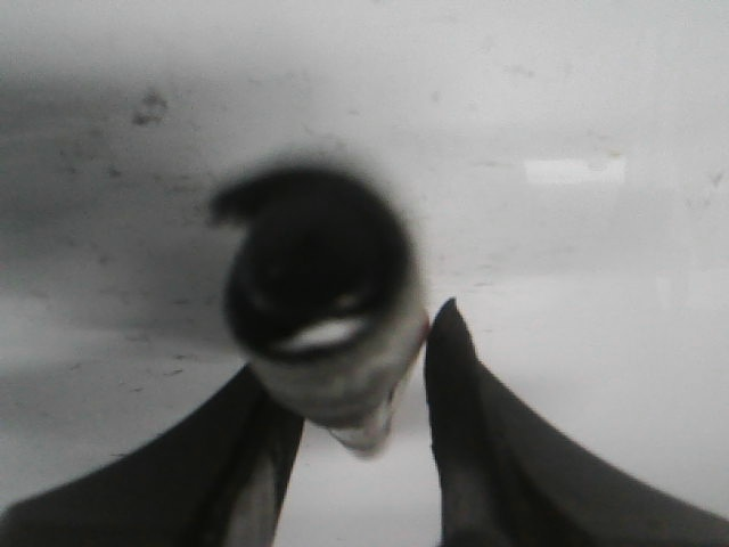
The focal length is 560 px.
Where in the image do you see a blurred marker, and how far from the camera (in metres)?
(312,262), 0.101 metres

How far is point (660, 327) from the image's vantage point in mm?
144

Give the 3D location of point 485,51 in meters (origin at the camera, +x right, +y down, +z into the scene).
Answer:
(0.019, -0.030, 0.087)

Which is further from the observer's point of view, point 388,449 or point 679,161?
point 388,449

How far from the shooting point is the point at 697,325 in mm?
145

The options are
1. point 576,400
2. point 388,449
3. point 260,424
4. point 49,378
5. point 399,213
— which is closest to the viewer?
point 260,424

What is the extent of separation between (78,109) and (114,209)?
0.072 feet

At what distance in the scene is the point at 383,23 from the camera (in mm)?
83

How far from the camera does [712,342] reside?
0.495ft

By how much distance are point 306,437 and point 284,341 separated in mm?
95

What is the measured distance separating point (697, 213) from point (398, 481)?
150 mm

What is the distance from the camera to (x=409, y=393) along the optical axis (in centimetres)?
16.9

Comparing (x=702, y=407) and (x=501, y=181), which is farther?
(x=702, y=407)

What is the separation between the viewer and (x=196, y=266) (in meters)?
0.120

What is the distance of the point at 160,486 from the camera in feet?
0.219

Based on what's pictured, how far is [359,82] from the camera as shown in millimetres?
90

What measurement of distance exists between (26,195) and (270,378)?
0.057m

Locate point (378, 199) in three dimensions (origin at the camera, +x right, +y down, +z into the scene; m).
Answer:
(0.003, -0.009, 0.109)
